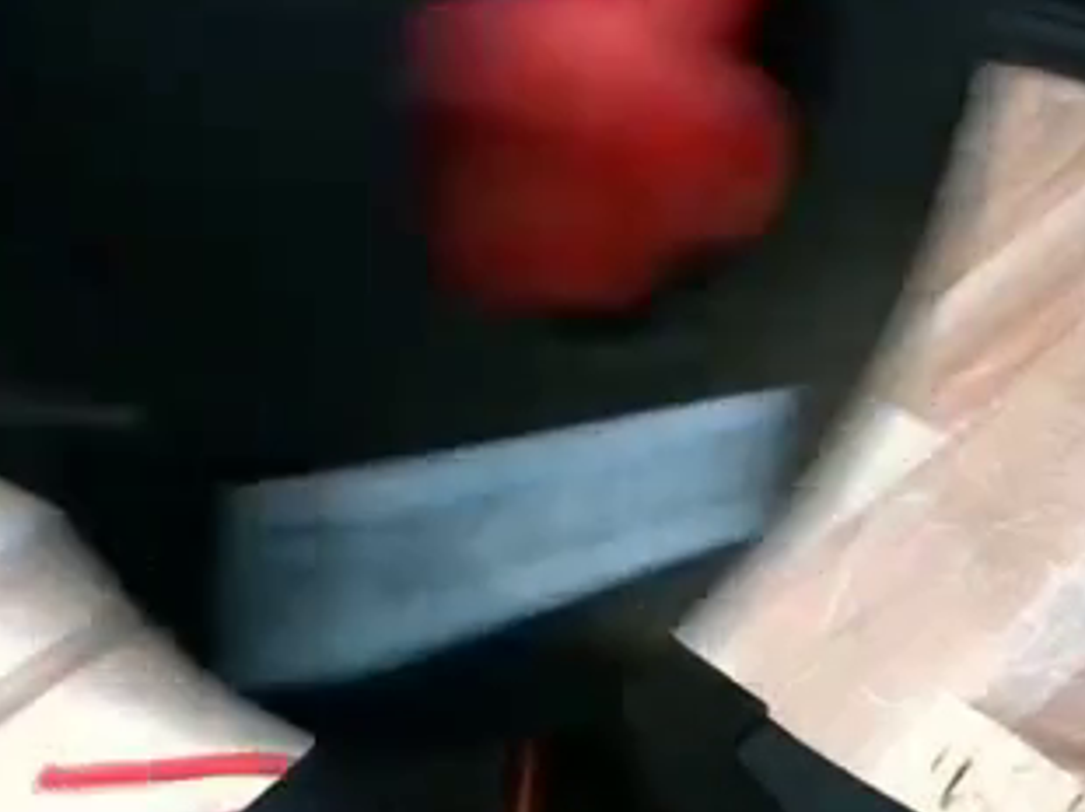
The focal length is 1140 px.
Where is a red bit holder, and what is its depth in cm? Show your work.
Position in the image: (607, 120)
Endpoints: (422, 34), (733, 53)
Size in pixels = √((733 - 422)² + (53 - 34)²) = 312 px
Physical size ≈ 1.5 cm
Distance from the camera = focal length × physical size / size in pixels = 1140 × 1.5 / 312 = 5.5 cm
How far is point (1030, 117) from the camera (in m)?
0.462
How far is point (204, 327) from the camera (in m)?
0.051
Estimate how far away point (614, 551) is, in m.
0.061
